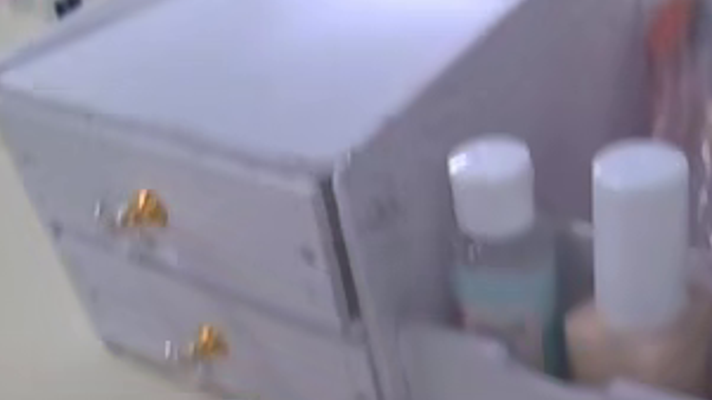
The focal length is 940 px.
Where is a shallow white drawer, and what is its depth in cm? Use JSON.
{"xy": [268, 360], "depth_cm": 31.1}
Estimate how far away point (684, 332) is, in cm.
24.2
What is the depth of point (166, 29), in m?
0.33
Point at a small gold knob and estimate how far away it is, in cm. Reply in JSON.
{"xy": [143, 211], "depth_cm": 29.2}
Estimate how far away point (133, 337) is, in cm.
35.8
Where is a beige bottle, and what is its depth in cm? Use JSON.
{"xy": [646, 325], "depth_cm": 24.3}
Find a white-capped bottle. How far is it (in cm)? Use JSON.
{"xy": [505, 247], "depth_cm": 25.2}
